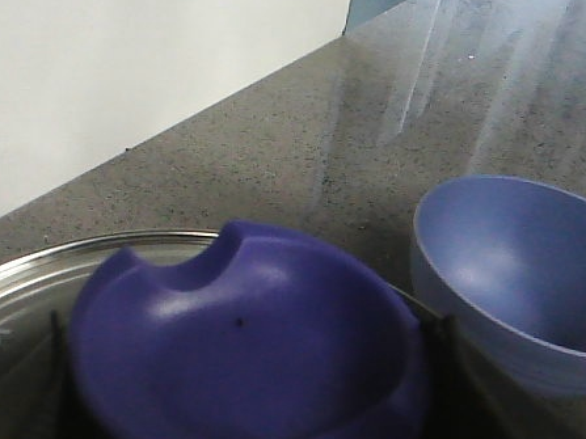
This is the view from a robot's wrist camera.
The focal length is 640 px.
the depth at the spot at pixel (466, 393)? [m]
0.093

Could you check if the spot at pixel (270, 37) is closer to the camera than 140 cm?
Yes.

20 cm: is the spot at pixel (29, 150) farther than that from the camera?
Yes.

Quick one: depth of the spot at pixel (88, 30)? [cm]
40.9

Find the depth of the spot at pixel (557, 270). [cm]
42.9

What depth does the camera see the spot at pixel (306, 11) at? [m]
0.659

